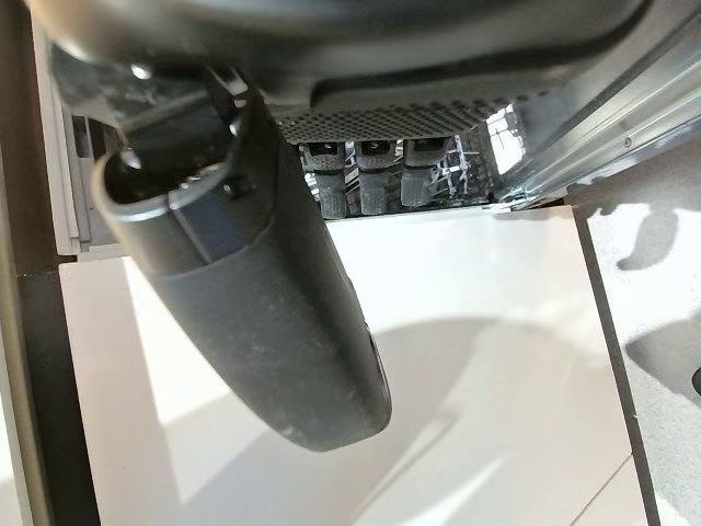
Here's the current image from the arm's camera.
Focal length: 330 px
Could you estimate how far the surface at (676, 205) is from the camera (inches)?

Maybe 22.6 in.

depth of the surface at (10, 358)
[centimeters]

Close to 17.6 cm.

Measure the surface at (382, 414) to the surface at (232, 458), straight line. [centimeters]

Looks like 20.2 cm.

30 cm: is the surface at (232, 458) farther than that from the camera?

no

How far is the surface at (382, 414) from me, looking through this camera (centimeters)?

Roughly 8.7 cm.

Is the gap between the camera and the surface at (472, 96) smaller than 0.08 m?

yes

